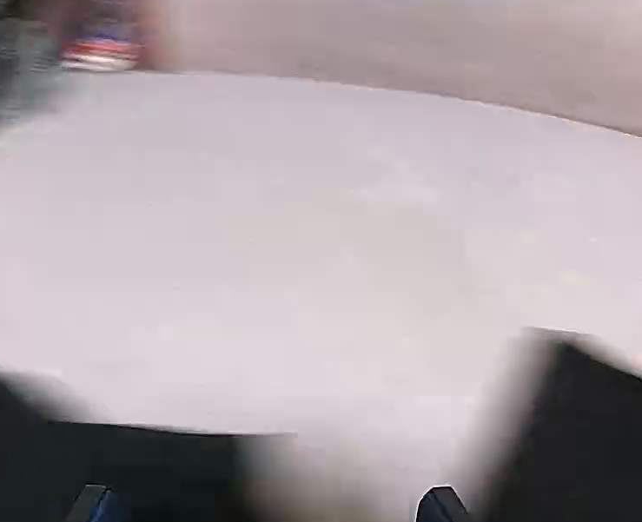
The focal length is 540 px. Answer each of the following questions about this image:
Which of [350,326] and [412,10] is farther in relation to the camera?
[412,10]

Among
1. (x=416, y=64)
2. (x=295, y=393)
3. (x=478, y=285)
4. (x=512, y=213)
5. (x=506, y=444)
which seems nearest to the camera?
(x=506, y=444)

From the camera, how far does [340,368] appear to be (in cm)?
25.1

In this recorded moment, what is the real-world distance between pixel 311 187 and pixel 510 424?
0.702 feet

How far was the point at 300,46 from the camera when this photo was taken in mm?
542

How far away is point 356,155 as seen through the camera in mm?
400

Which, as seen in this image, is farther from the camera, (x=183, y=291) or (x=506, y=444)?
(x=183, y=291)

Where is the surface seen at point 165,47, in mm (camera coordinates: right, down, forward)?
(-184, -274, 617)

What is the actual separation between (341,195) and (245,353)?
0.466ft

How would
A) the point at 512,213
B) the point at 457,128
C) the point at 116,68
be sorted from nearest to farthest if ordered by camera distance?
the point at 512,213, the point at 457,128, the point at 116,68

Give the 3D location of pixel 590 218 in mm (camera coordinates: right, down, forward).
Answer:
(183, -35, 333)

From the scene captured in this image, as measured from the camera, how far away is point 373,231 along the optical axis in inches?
12.94

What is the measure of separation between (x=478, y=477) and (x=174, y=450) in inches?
5.10

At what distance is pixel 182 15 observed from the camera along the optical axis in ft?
1.921

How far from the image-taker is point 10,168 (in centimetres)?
45.3

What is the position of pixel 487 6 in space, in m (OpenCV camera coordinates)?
(0.155, -0.236, 0.437)

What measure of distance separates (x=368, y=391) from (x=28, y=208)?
0.316 m

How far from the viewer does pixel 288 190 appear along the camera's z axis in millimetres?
368

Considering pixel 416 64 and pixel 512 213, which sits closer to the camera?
pixel 512 213

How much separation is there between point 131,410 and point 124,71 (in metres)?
0.529

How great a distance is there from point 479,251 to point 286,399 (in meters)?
0.148

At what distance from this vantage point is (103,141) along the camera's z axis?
466mm

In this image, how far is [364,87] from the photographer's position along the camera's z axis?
1.675 ft
